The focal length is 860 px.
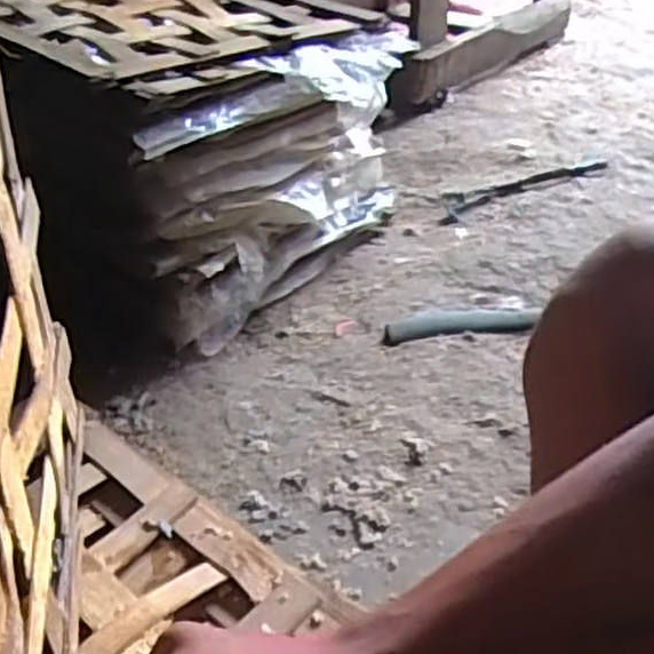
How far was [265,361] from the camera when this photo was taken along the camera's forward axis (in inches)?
32.31

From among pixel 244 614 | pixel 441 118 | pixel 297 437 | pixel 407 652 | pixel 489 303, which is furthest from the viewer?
pixel 441 118

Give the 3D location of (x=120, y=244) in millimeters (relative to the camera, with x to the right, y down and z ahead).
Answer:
(-194, -78, 787)

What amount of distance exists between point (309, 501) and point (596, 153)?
2.402 ft

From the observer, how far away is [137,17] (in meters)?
0.798

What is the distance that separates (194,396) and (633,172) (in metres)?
0.648

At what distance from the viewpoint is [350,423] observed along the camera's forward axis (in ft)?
2.433

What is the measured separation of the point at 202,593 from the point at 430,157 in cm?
82.4

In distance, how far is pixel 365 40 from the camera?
0.828m

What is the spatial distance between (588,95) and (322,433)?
876mm

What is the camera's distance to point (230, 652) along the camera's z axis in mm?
374

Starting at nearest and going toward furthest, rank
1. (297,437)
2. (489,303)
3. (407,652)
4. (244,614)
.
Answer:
(407,652) < (244,614) < (297,437) < (489,303)

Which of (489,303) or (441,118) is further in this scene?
(441,118)

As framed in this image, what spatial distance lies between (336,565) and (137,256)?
0.345 metres

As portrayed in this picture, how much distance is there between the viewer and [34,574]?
411 mm

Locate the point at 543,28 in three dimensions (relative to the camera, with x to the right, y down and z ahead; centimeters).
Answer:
(37.2, -51.7, 150.4)

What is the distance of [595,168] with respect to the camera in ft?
3.667

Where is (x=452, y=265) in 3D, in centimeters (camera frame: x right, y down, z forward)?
(13.5, -6.7, 95.1)

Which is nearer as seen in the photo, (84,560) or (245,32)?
(84,560)

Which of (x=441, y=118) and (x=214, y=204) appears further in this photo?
(x=441, y=118)

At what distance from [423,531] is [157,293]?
0.340 metres

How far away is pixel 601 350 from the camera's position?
50.2 cm

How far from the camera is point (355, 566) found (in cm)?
61.2
